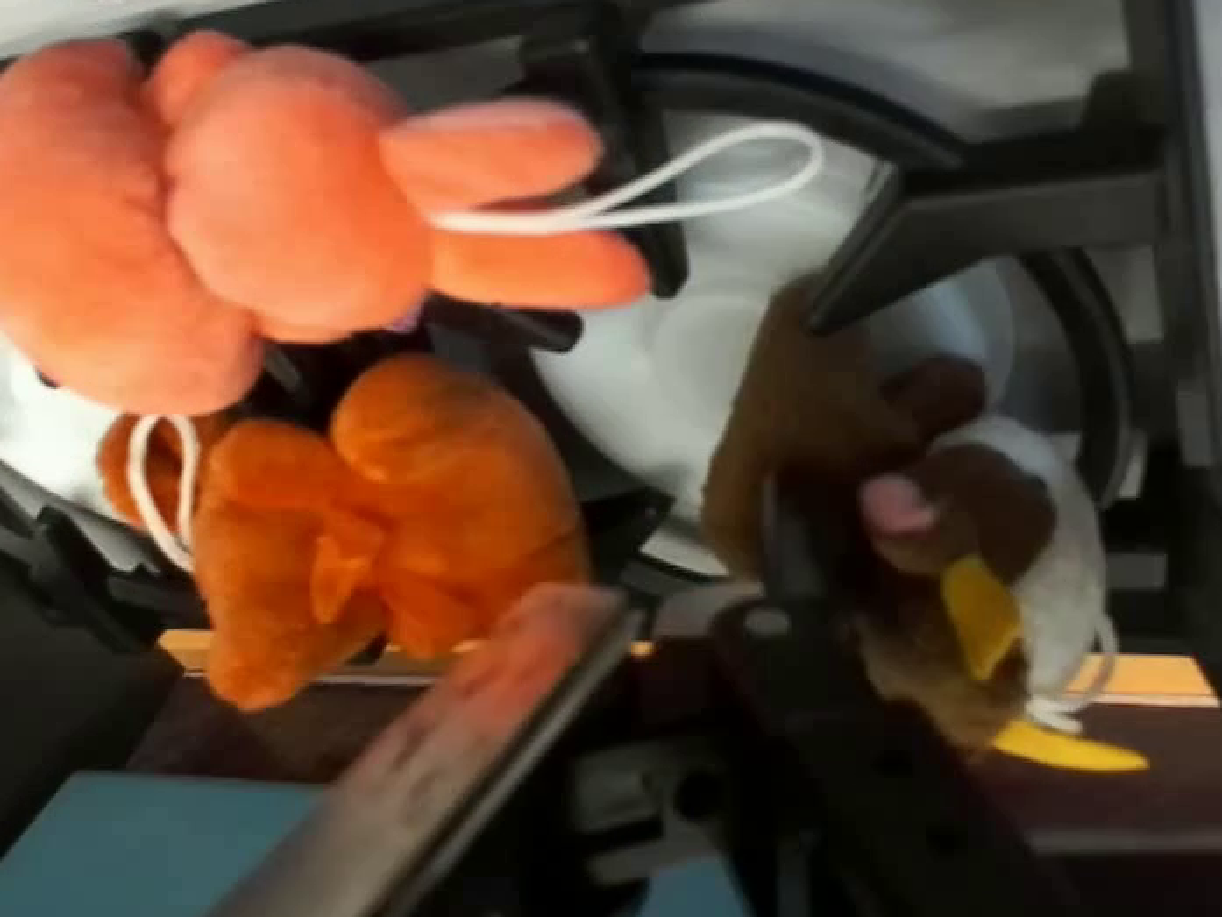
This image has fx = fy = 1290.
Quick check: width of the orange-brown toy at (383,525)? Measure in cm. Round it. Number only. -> 6
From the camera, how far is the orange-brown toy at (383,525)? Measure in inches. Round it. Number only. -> 7
